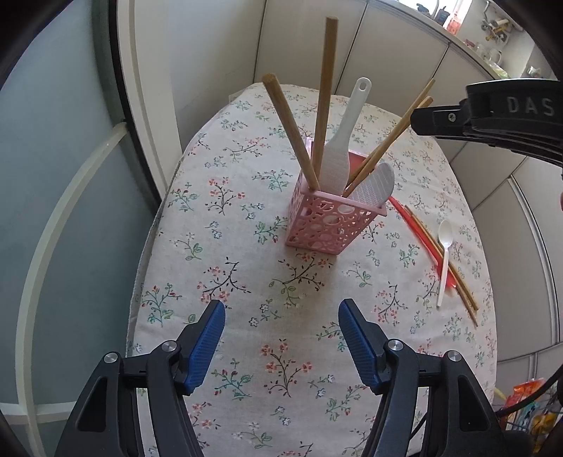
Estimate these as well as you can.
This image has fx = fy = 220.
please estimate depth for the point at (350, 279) 24.6 cm
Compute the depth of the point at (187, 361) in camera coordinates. 6.8 cm
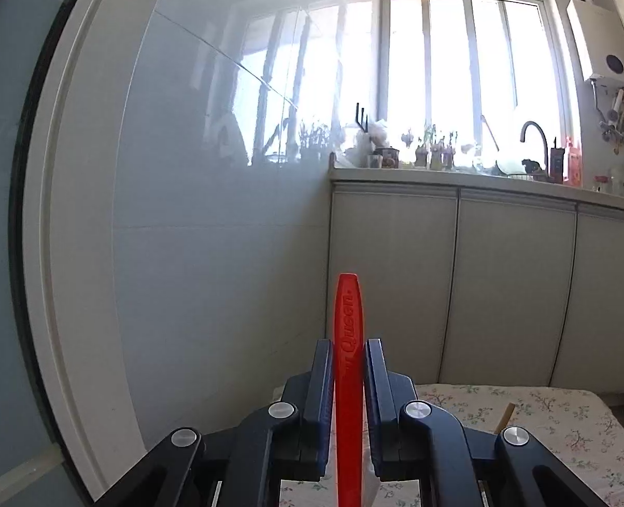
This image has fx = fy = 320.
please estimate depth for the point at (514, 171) 112.7 cm
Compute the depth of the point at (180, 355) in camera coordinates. 44.9 cm
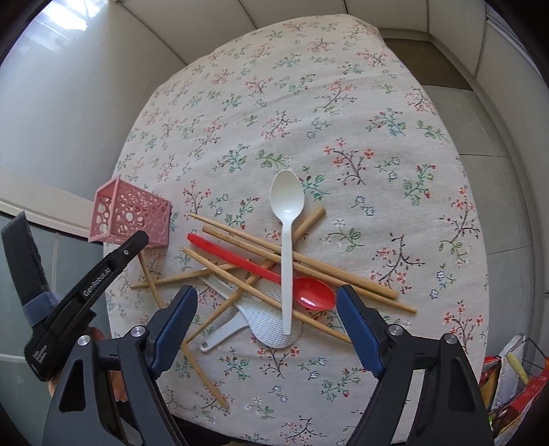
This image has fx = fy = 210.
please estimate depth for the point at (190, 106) 34.3 cm
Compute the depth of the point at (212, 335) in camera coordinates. 21.9 cm
